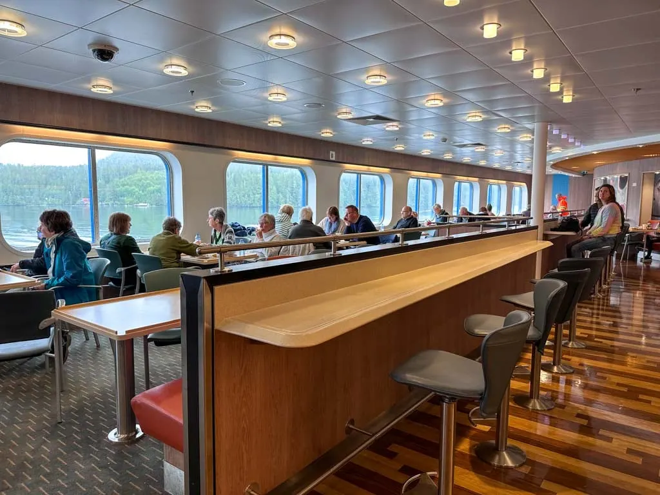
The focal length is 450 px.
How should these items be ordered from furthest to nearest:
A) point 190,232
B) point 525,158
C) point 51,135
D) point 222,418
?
point 525,158
point 190,232
point 51,135
point 222,418

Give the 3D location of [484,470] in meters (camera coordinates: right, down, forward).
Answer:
(0.86, 1.24, 2.49)

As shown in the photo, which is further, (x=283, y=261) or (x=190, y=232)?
(x=190, y=232)

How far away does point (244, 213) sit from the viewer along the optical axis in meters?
9.25

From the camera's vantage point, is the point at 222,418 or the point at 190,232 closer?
the point at 222,418

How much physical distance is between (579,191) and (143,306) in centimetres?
2208

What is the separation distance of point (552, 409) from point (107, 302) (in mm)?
3132

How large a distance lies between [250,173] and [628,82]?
21.7 ft

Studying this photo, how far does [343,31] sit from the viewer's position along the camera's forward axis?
3.62 metres

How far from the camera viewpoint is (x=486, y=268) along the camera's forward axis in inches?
126

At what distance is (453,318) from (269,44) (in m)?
2.82

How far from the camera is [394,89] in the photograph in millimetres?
5445

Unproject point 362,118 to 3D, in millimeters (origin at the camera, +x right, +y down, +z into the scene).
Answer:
(535, -2125, 7348)

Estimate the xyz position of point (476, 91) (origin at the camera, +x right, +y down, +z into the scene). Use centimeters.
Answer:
(183, -194, 558)

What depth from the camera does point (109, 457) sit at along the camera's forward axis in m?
2.59

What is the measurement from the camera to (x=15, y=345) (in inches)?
128

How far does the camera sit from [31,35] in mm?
3711

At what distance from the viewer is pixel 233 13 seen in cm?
326

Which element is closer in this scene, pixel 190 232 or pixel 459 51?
pixel 459 51

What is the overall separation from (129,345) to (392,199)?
10980 mm

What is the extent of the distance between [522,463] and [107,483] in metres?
2.27

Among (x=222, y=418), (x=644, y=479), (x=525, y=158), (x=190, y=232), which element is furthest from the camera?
(x=525, y=158)

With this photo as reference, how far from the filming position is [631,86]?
5309 mm
